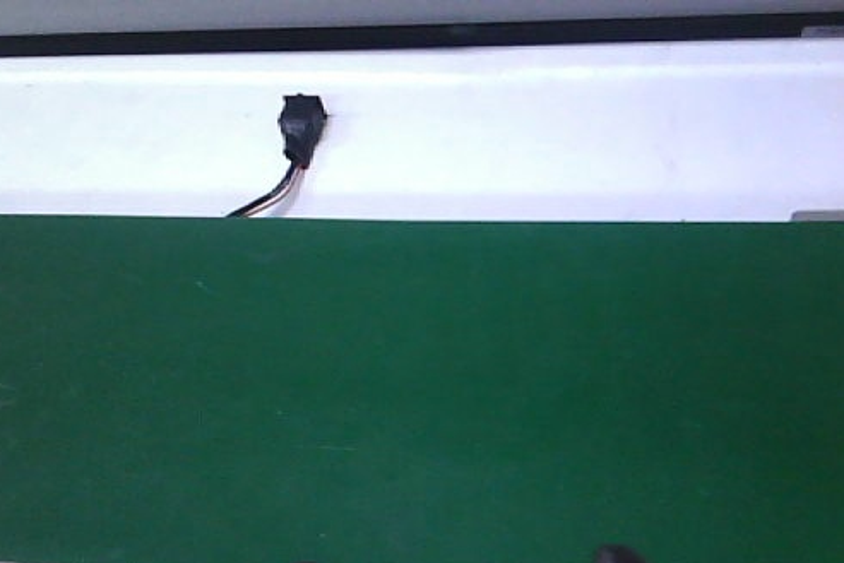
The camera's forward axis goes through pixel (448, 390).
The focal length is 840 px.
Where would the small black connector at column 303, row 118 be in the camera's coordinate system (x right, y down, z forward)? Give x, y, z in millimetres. (-76, -143, 444)
